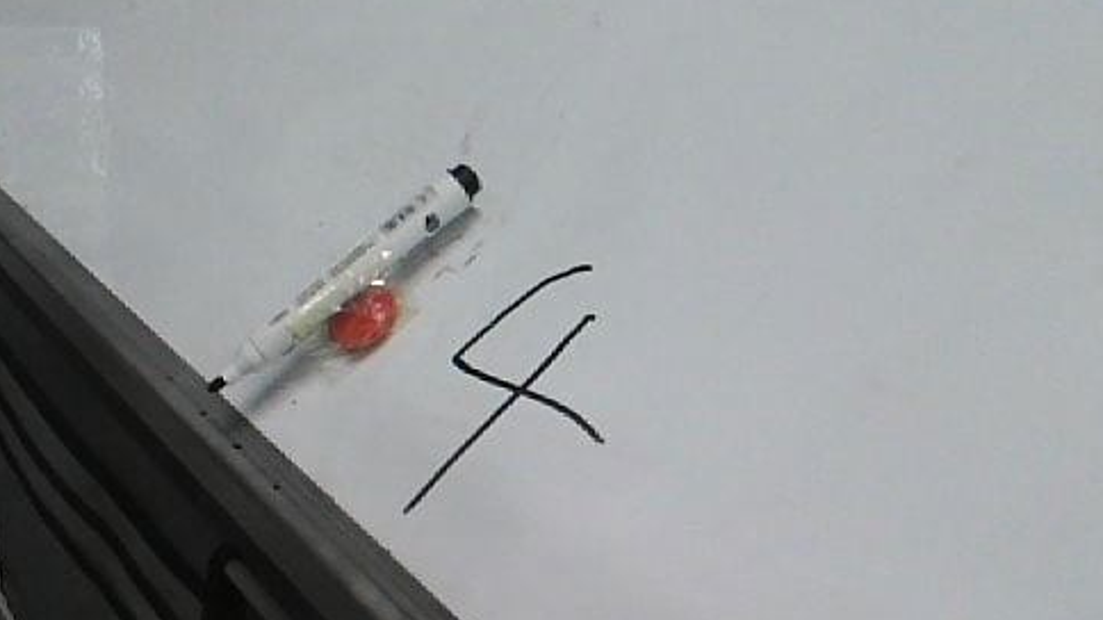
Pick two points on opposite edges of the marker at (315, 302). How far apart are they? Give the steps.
True size ≈ 13.0 cm
Opposite edges: (208, 389), (475, 175)
Size in the image = sqrt((475 - 208)^2 + (389 - 175)^2) = 342 px
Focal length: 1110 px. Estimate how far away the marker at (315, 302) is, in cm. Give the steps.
Depth = focal length * true size / size in the image = 1110 * 13.0 / 342 = 42.2 cm
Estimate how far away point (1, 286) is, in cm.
73.2
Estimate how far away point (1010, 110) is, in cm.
33.9
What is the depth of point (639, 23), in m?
0.444
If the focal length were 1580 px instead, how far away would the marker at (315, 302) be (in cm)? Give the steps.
Depth = focal length * true size / size in the image = 1580 * 13.0 / 342 = 60.1 cm
